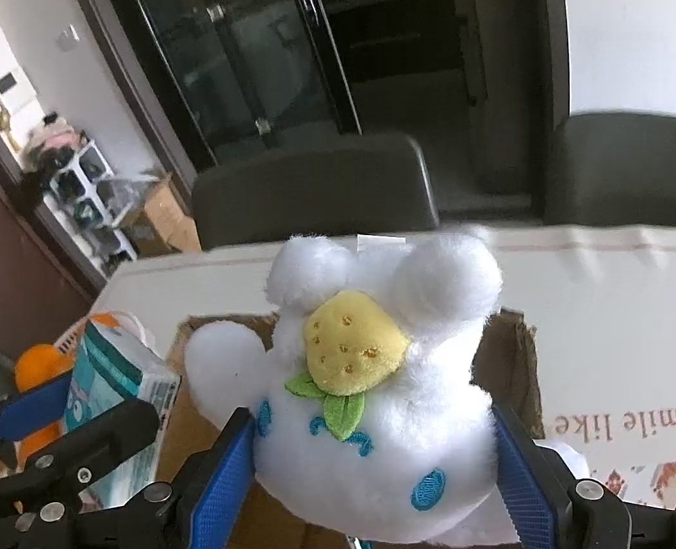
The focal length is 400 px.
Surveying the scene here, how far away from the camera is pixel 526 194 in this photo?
1.55 metres

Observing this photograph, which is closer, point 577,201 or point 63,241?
point 577,201

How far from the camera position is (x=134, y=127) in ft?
4.70

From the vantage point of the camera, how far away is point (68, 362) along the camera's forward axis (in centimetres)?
35.4

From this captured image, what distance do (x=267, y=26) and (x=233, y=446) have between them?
1411 mm

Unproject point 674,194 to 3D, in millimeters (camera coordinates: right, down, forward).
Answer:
(448, -122, 382)

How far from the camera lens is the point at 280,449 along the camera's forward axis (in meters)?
0.10

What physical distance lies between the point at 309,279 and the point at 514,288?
1.144ft

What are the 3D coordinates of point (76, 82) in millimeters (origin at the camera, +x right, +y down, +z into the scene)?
(-1142, -848, 1286)

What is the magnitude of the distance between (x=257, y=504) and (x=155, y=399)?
0.23 metres

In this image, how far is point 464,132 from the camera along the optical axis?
6.744 feet

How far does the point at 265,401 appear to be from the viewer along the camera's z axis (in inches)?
4.22

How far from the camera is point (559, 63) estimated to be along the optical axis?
916 millimetres

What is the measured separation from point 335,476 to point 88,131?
6.363 feet

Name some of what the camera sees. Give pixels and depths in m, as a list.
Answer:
- white plush (378, 412): 0.091 m

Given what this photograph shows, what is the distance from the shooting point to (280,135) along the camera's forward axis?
1.49 meters

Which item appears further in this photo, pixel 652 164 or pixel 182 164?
pixel 182 164

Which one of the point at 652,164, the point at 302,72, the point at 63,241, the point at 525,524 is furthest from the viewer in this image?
the point at 63,241
